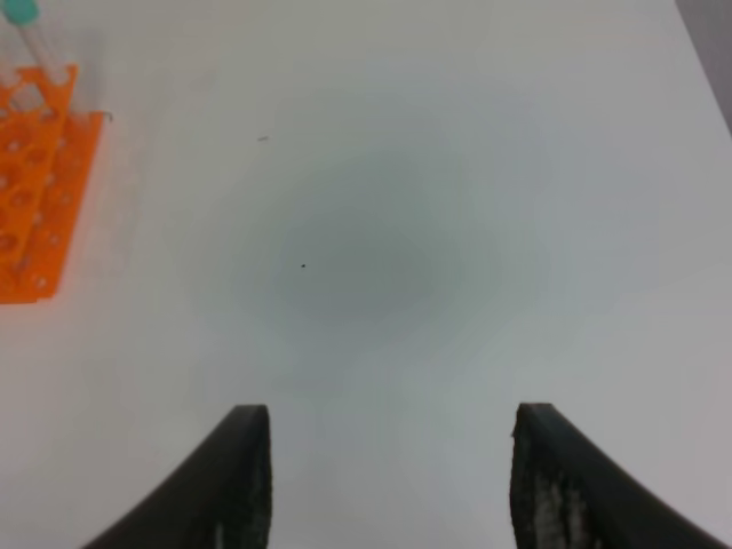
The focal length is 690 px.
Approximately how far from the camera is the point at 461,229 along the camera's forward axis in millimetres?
473

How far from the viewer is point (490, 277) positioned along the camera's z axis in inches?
17.72

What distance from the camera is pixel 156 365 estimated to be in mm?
429

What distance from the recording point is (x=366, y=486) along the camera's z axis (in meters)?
0.38

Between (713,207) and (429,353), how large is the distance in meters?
0.22

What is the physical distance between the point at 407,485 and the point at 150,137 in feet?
1.08

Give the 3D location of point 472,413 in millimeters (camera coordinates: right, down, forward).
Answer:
(60, 79, 399)

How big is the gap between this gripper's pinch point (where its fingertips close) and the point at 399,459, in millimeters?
276

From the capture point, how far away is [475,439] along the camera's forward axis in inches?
15.37

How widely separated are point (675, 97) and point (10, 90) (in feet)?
1.59

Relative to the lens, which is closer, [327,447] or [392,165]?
[327,447]

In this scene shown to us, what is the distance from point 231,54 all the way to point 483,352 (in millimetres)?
338

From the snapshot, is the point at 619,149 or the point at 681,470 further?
the point at 619,149

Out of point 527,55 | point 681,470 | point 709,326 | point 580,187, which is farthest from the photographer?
point 527,55

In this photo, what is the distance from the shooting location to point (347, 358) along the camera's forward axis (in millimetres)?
423

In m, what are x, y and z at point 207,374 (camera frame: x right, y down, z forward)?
(-0.097, 0.060, 0.423)

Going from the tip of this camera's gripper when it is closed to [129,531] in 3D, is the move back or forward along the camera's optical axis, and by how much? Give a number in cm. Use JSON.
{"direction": "back", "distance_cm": 4.0}

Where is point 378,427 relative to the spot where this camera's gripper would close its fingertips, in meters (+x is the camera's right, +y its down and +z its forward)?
(0.003, 0.057, 0.277)

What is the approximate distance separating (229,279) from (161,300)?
0.147 ft

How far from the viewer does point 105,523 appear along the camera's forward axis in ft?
1.24

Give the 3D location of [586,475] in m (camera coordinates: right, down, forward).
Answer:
(0.028, 0.026, 0.091)

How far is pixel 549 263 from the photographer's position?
454mm

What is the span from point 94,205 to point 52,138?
53 millimetres

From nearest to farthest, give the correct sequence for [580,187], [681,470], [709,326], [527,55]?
[681,470] < [709,326] < [580,187] < [527,55]

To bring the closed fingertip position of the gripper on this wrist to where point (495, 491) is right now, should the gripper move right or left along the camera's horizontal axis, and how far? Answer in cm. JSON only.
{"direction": "right", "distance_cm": 6.6}

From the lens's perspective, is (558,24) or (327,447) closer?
(327,447)

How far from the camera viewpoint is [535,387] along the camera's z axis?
0.41 metres
